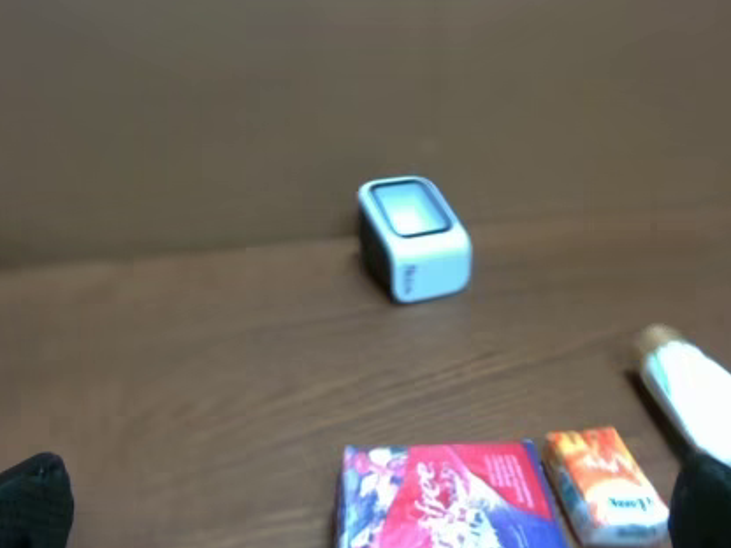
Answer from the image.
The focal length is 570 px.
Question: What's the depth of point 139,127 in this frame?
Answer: 0.590 m.

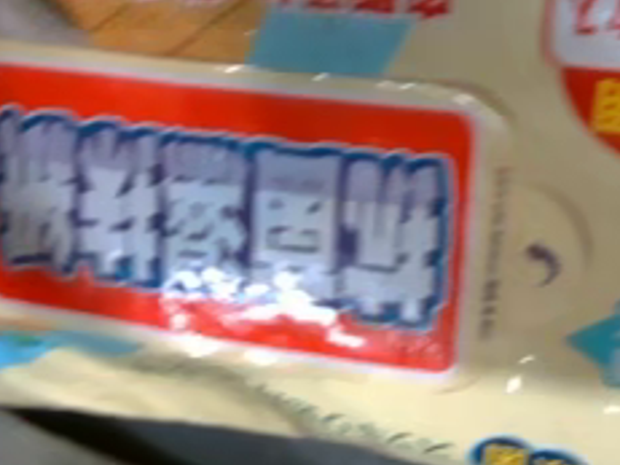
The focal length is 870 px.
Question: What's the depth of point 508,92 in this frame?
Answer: 0.118 m.

